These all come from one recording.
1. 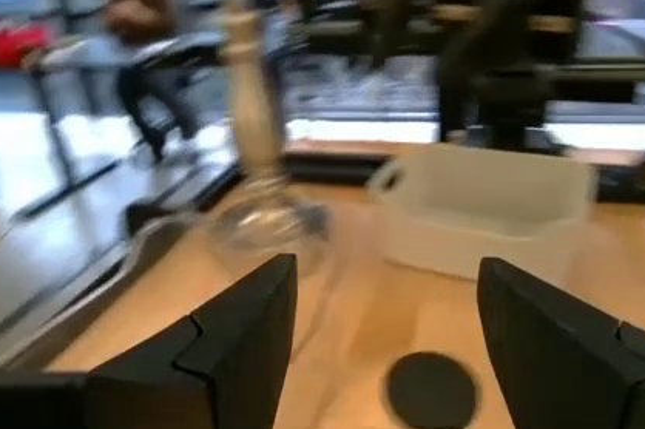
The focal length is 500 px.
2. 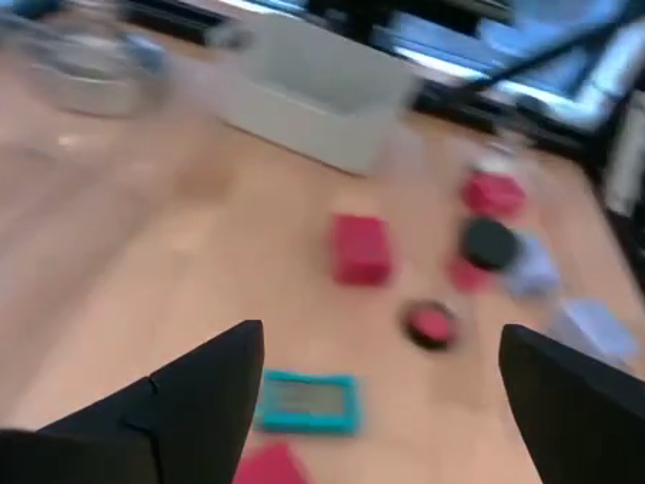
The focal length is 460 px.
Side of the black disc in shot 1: right.
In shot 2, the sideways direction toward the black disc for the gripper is right.
